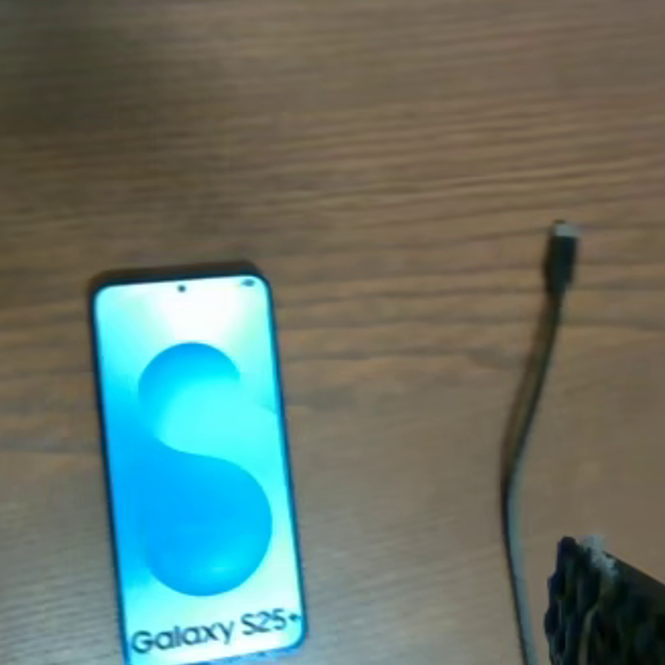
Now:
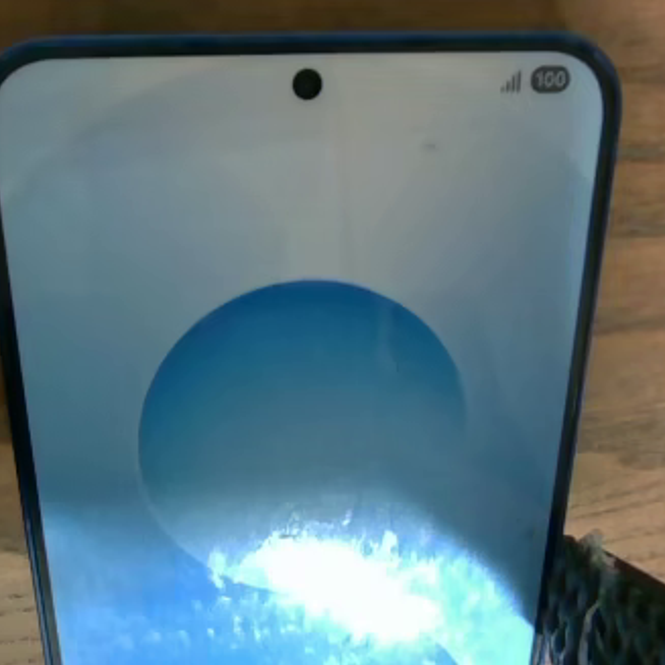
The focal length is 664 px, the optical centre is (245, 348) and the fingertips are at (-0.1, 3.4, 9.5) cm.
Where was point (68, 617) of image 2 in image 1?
[116, 462]
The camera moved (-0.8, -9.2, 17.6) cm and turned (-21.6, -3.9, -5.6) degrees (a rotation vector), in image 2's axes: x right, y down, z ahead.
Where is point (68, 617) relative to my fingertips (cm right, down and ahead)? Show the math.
Match in image 1: (116, 462)
Lens distortion: small
Without the rotation = (116, 462) rotated by (21.6, 3.9, 5.6) degrees = (164, 198)
Parallax in y = 198 - 617 = -419 px
Pixels from centre = 198 - 348 = -150 px
Depth = (focal length * move down - pixels from centre * move ahead) / parallax = (664 * (-9.2) - (-150) * 17.6) / (-419) = (-6108.8 - (-2640)) / (-419) = -3468.8 / (-419) = 8.3 cm
Right of the camera = (x - centre x) * depth / focal length = (68 - 245) * 8.3 / 664 = -2.2 cm
Down from the camera = (y - centre y) * depth / focal length = (617 - 348) * 8.3 / 664 = 3.4 cm
From the fingertips = (right, down, depth) - fingertips = (-2.2, 3.4, 8.3) - (-0.1, 3.4, 9.5) = (-2.1, 0.0, -1.2) cm
Is that point where the fingertips would close? maybe
